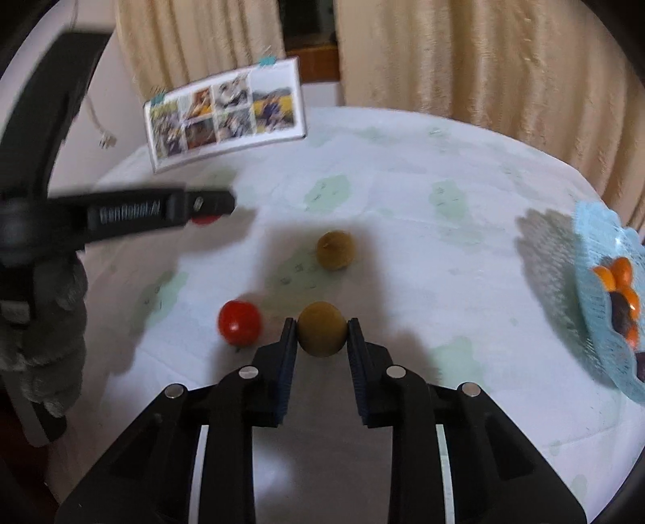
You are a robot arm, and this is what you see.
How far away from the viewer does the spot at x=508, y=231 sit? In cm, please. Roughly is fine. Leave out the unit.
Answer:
18
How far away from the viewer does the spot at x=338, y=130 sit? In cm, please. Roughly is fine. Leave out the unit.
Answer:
37
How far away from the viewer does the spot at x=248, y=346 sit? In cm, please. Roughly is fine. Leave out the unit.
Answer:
14
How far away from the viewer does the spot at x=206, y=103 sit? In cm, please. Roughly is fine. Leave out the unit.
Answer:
32
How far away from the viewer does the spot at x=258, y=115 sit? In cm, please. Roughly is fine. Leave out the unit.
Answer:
34
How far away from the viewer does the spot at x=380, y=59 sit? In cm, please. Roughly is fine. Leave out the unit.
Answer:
46
